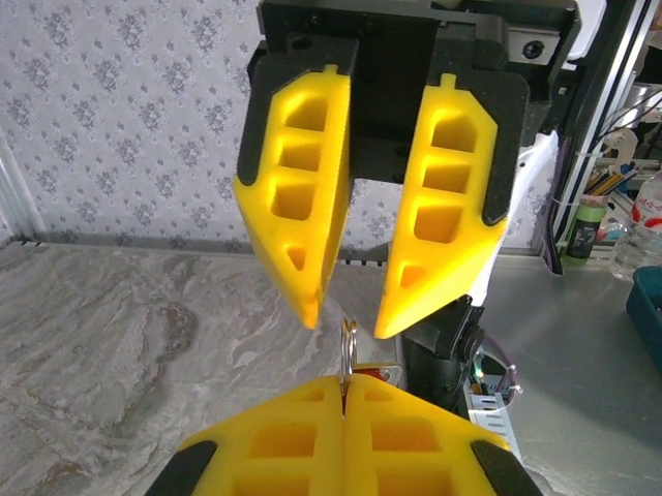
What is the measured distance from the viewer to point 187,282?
0.674m

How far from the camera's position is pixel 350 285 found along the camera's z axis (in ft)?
2.229

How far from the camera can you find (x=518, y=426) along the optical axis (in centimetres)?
47.1

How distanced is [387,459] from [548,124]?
0.422 m

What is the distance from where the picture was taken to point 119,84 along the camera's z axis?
2.175ft

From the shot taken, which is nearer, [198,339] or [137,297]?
[198,339]

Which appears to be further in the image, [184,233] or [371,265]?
[184,233]

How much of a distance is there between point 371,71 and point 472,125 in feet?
0.138

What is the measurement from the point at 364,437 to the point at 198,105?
0.707 m

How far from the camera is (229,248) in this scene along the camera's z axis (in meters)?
0.826

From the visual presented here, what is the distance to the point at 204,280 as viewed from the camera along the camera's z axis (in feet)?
2.232

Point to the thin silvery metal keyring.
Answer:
(348,351)

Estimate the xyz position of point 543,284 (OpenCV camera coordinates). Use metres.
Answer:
(0.355, 0.061, 0.689)

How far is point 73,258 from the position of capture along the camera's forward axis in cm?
72.3

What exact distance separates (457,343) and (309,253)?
1.217 feet

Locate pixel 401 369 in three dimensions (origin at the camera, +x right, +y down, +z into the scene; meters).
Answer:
(0.087, 0.160, 0.536)

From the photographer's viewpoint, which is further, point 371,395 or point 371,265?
point 371,265

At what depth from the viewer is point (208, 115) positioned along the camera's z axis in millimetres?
684
